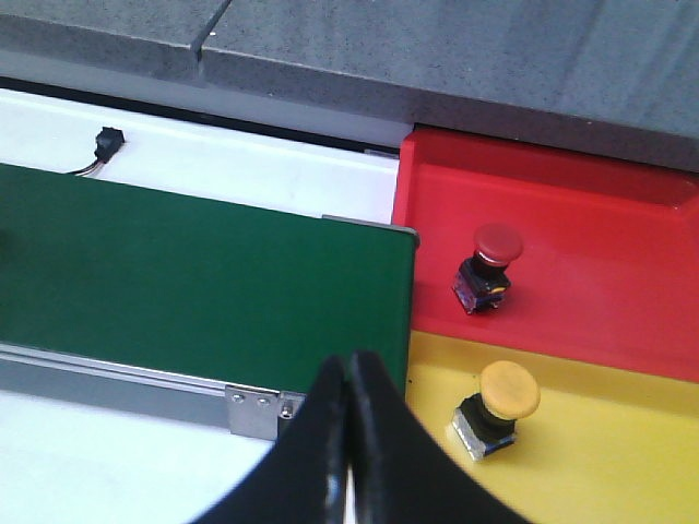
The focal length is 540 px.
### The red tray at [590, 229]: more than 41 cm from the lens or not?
yes

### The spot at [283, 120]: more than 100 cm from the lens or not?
no

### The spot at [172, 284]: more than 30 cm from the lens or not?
yes

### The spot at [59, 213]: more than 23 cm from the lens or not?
yes

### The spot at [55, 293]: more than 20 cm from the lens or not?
yes

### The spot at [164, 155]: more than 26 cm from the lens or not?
yes

